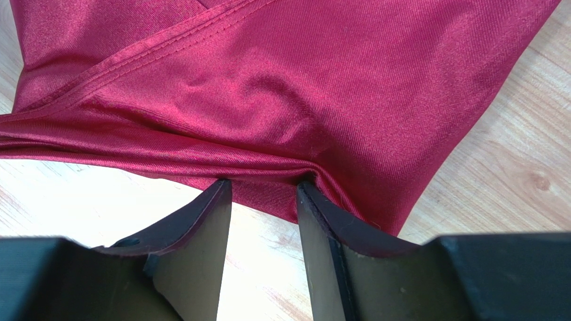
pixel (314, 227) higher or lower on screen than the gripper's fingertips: lower
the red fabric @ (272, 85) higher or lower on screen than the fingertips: higher
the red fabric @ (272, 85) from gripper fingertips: 5 centimeters
